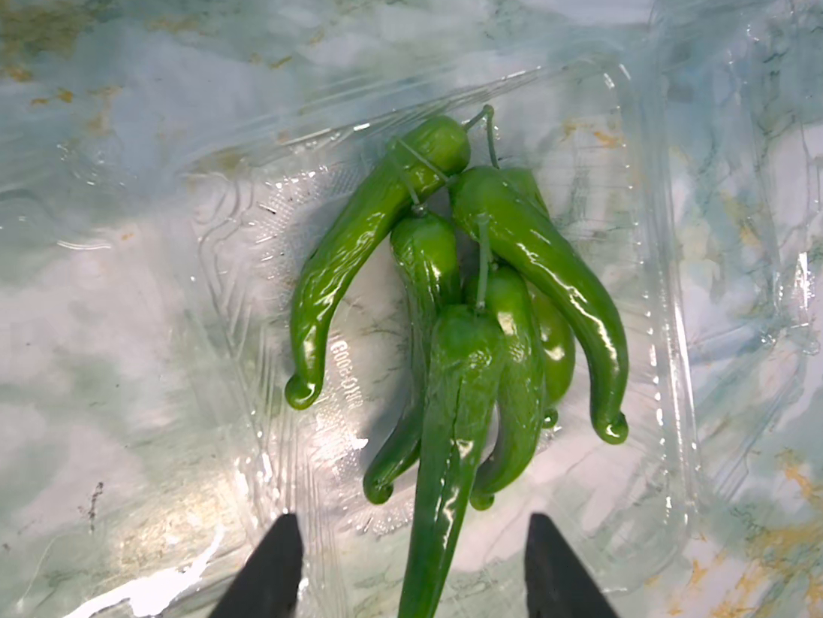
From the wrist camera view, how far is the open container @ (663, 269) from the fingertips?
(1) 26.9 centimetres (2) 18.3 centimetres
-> 2
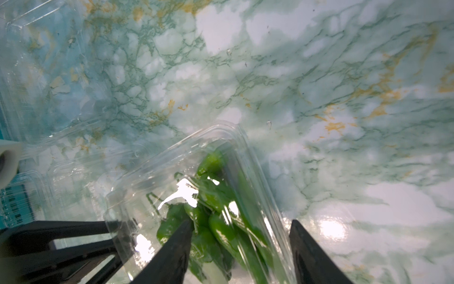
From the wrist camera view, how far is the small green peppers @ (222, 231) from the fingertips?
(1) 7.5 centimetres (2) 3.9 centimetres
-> 2
